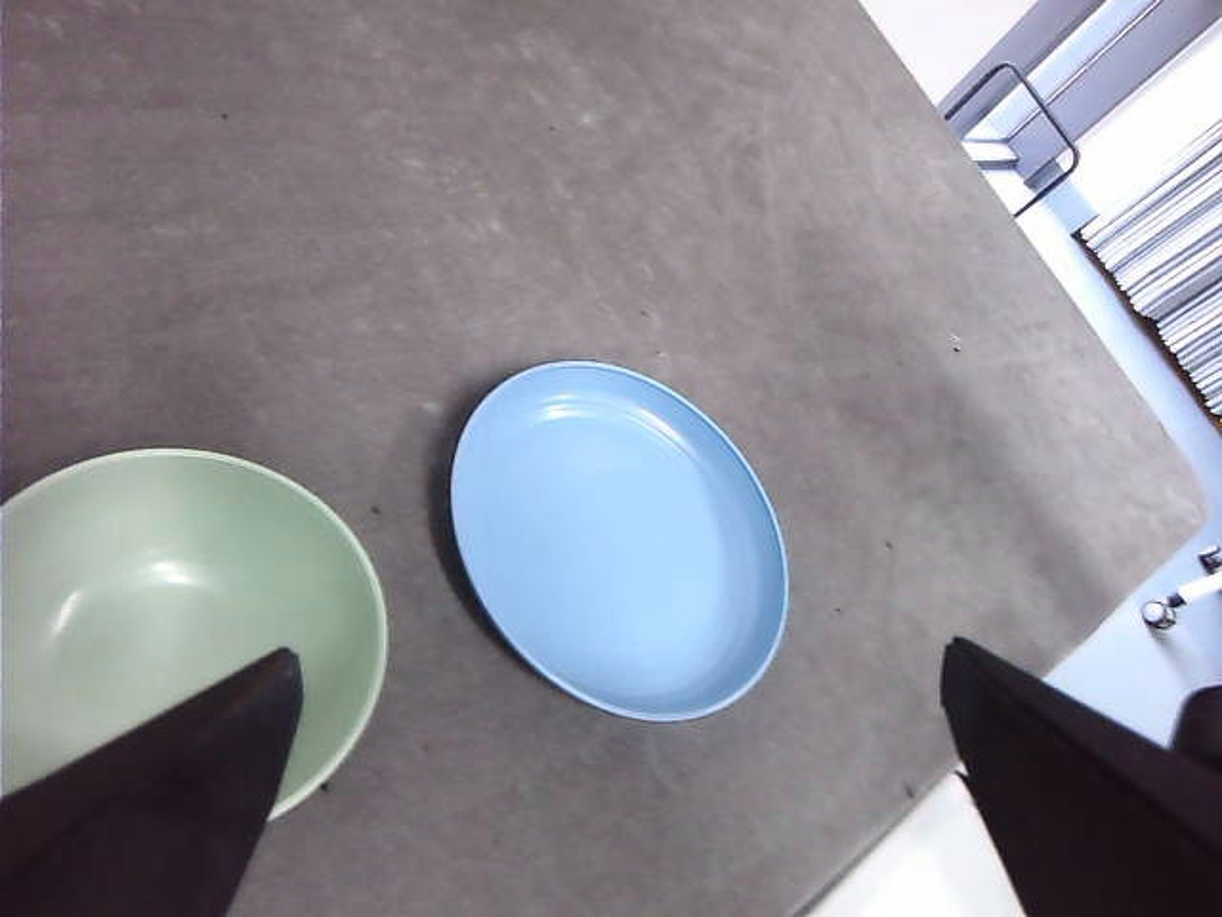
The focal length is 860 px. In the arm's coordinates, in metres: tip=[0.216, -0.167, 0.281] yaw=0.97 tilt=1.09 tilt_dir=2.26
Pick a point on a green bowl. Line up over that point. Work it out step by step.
Green bowl: at (163, 593)
Where the gripper would land: below the picture
Gap right in the picture ≈ -0.075 m
Gap up in the picture ≈ 0.117 m
Picture right, in the arm's axes = (cos(yaw), sin(yaw)) = (cos(0.97), sin(0.97)) = (0.565, 0.825)
Picture up, in the arm's axes = (-sin(yaw), cos(yaw)) = (-0.825, 0.565)
Move = gap right × picture right + gap up × picture up = -0.075 × (0.565, 0.825) + 0.117 × (-0.825, 0.565) = (-0.139, 0.004) m
Target = tip + move = (0.216, -0.167) + (-0.139, 0.004) = (0.077, -0.163) m
Length of the move = √((-0.139)² + 0.004²) = 0.139 m
Lined up before the move (within 0.02 m)? 0.139 ≥ 0.02, so no
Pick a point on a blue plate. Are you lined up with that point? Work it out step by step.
Blue plate: at (615, 539)
Where the gripper would land: below the picture
Gap right in the picture ≈ 0.124 m
Gap up in the picture ≈ 0.200 m
Picture right, in the arm's axes = (cos(yaw), sin(yaw)) = (cos(0.97), sin(0.97)) = (0.565, 0.825)
Picture up, in the arm's axes = (-sin(yaw), cos(yaw)) = (-0.825, 0.565)
Move = gap right × picture right + gap up × picture up = 0.124 × (0.565, 0.825) + 0.200 × (-0.825, 0.565) = (-0.095, 0.215) m
Target = tip + move = (0.216, -0.167) + (-0.095, 0.215) = (0.121, 0.048) m
Length of the move = √((-0.095)² + 0.215²) = 0.235 m
Lined up (within 0.02 m)? 0.235 ≥ 0.02, so no
